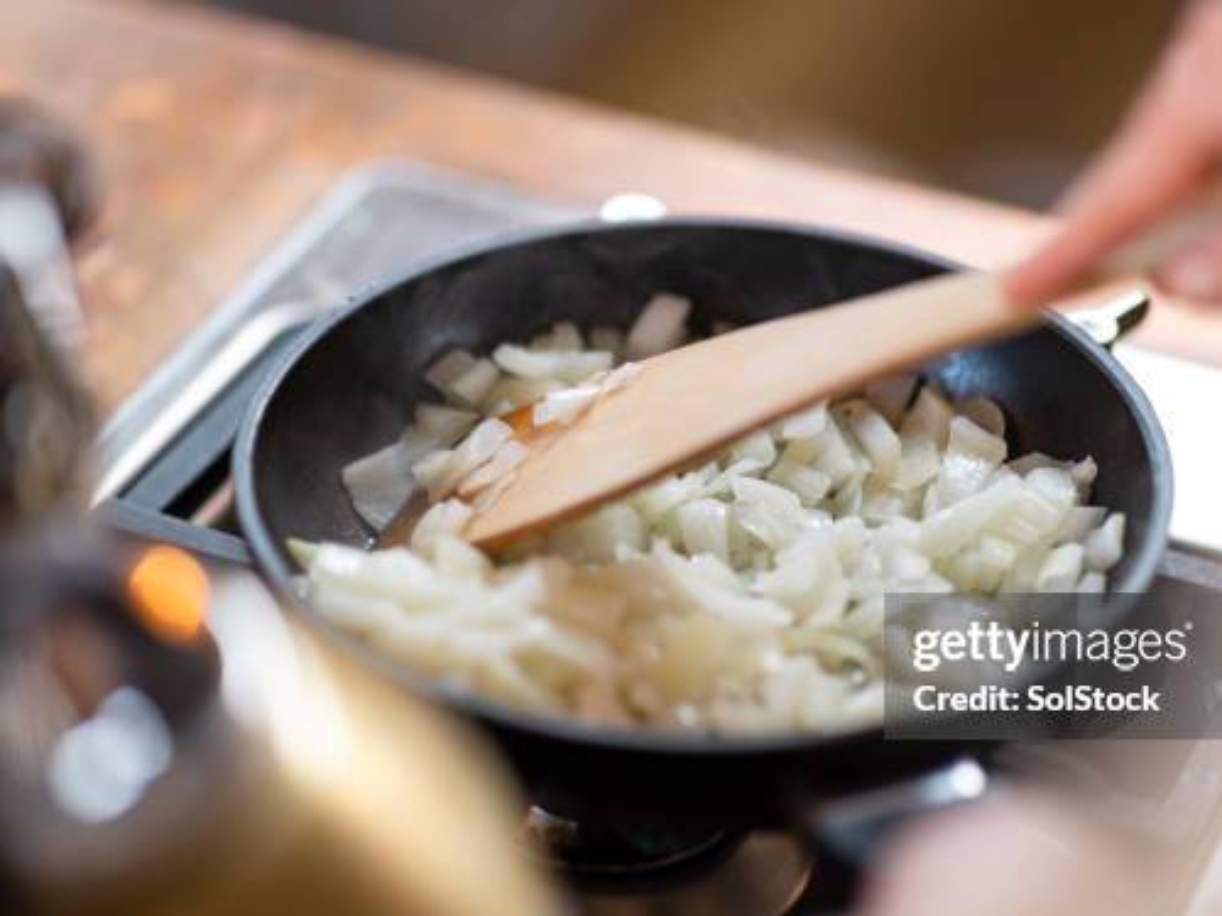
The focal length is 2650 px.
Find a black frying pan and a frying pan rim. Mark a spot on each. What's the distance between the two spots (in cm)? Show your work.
Black frying pan: at (611, 287), depth ≈ 79.3 cm
Frying pan rim: at (645, 738), depth ≈ 61.5 cm
Gap across the image ≈ 12.0 cm
Depth gap = 79.3 - 61.5 = 17.8 cm
Distance = √(gap across the image² + depth gap²) = √(12.0² + 17.8²) = 21.5 cm
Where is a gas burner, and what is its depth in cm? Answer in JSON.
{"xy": [669, 887], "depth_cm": 69.4}
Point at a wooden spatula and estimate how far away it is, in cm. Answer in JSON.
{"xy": [792, 373], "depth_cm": 69.9}
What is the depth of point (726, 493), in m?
0.740
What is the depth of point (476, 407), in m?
0.779
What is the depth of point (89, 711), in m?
0.612
